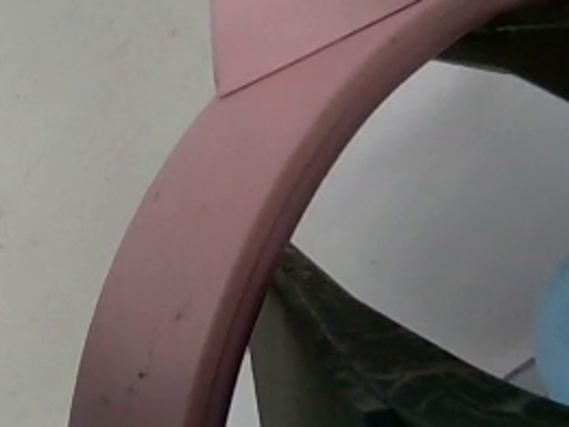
depth diff the spot at (64, 277) - the spot at (225, 59): 27 centimetres
the spot at (463, 327) camera depth: 37 centimetres
the spot at (393, 247) depth: 37 centimetres
